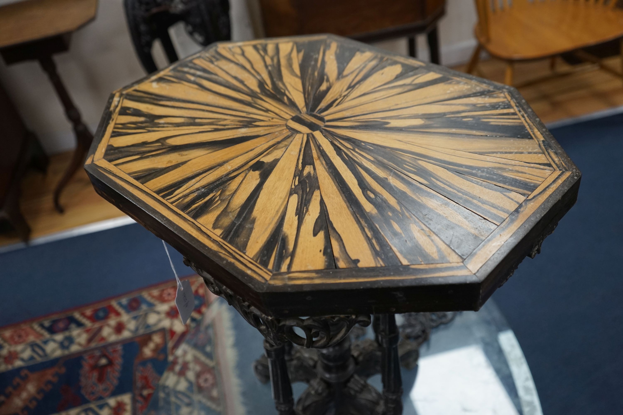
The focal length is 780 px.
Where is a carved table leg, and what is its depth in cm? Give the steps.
Position in the image: (76, 125)
Opposite edges: (50, 56), (61, 212)
Size in the image = sqrt((61 - 50)^2 + (212 - 56)^2) = 156 px
True size: about 36.2 cm
Distance = focal length * true size / size in the image = 780 * 36.2 / 156 = 181.0 cm
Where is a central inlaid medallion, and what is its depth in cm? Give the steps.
Position in the image: (305, 123)
Opposite edges: (285, 125), (324, 121)
Size in the image = sqrt((324 - 285)^2 + (125 - 121)^2) = 39 px
True size: about 5.1 cm
Distance = focal length * true size / size in the image = 780 * 5.1 / 39 = 102.0 cm
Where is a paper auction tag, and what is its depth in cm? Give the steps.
Position in the image: (182, 293)
Opposite edges: (163, 241), (187, 320)
Size in the image = sqrt((187 - 163)^2 + (320 - 241)^2) = 83 px
True size: about 11.2 cm
Distance = focal length * true size / size in the image = 780 * 11.2 / 83 = 105.3 cm
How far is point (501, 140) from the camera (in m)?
0.95
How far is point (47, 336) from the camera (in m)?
1.46
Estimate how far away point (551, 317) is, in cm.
133.9
